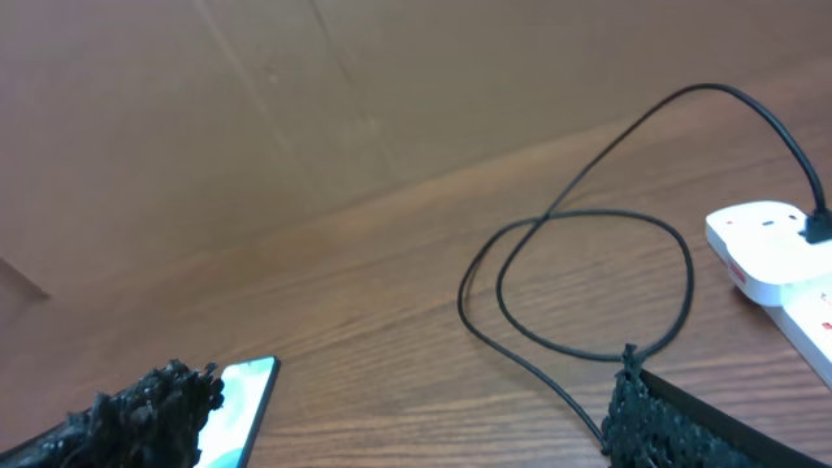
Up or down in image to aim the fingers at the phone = down
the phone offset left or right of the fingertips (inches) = 7.2 to the left
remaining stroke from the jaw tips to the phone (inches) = 8.7
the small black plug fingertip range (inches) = 12.1
